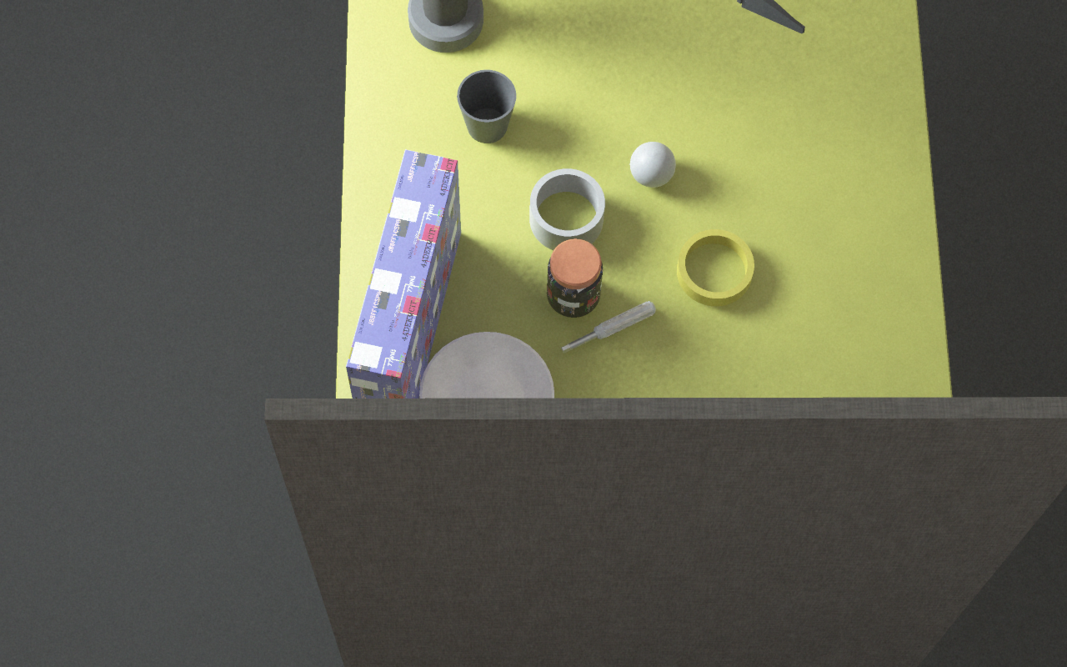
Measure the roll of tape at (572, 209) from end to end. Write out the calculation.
Actual size ≈ 9.1 cm
Opposite edges: (530, 209), (603, 209)
Size in pixels = 603 - 530 = 73 px
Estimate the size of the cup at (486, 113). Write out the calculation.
Actual size ≈ 9.0 cm
Opposite edges: (486, 70), (486, 142)
Size in pixels = 142 - 70 = 72 px
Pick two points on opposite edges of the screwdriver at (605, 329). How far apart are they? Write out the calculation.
Actual size ≈ 12.4 cm
Opposite edges: (562, 350), (654, 306)
Size in pixels = √((654 - 562)² + (350 - 306)²) = 102 px
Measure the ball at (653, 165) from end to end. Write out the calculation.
Actual size ≈ 5.5 cm
Opposite edges: (653, 142), (653, 187)
Size in pixels = 187 - 142 = 45 px
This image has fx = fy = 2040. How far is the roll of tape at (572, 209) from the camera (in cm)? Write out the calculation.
Depth = focal length · actual size / size in pixels = 2040 · 9.1 / 73 = 254.3 cm
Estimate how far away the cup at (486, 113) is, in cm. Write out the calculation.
Depth = focal length · actual size / size in pixels = 2040 · 9.0 / 72 = 255.0 cm
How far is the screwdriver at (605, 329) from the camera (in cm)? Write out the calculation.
Depth = focal length · actual size / size in pixels = 2040 · 12.4 / 102 = 248.0 cm
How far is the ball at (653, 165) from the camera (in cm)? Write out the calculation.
Depth = focal length · actual size / size in pixels = 2040 · 5.5 / 45 = 249.3 cm
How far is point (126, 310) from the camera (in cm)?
349.0
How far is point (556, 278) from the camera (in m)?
2.395
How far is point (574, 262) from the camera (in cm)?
239.9
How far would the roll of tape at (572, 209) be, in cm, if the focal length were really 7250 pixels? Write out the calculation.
Depth = focal length · actual size / size in pixels = 7250 · 9.1 / 73 = 903.8 cm
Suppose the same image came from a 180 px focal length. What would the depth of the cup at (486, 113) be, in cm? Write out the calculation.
Depth = focal length · actual size / size in pixels = 180 · 9.0 / 72 = 22.5 cm
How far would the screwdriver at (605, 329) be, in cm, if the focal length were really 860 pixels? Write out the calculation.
Depth = focal length · actual size / size in pixels = 860 · 12.4 / 102 = 104.5 cm
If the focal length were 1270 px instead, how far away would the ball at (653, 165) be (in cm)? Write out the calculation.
Depth = focal length · actual size / size in pixels = 1270 · 5.5 / 45 = 155.2 cm
